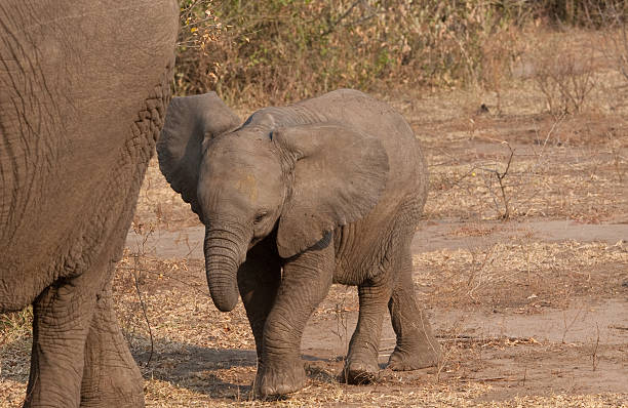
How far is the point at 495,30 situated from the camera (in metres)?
36.5

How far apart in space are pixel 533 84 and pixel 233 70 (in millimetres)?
6311

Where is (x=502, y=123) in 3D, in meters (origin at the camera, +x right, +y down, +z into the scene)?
(2.22, -0.95, 29.33)

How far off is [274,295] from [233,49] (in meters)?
17.9

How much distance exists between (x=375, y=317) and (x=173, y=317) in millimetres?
2502

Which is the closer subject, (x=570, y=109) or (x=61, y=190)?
(x=61, y=190)

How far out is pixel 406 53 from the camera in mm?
34406

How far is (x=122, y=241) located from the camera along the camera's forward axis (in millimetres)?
8094

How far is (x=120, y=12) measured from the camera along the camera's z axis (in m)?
6.76

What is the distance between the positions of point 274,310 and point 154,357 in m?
1.91

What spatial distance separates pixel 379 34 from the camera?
3303 centimetres

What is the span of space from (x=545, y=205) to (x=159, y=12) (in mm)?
13298

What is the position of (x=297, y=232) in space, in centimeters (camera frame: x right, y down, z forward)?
(-7, 12, 1098)

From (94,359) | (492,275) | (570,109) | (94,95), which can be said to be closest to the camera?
(94,95)

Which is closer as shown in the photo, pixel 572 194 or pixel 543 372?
pixel 543 372

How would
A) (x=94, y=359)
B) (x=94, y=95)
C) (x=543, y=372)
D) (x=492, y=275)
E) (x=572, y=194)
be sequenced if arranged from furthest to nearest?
(x=572, y=194) → (x=492, y=275) → (x=543, y=372) → (x=94, y=359) → (x=94, y=95)

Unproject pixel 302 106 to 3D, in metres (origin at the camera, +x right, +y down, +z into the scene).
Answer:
(-0.06, -0.48, 12.13)

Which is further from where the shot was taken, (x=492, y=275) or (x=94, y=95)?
(x=492, y=275)

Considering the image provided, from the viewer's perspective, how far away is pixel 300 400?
35.9ft

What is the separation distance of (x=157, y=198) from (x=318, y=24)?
33.1 feet

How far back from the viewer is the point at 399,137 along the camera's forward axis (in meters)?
12.5

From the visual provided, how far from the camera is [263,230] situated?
35.2ft

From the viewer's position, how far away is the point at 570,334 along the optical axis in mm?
13102
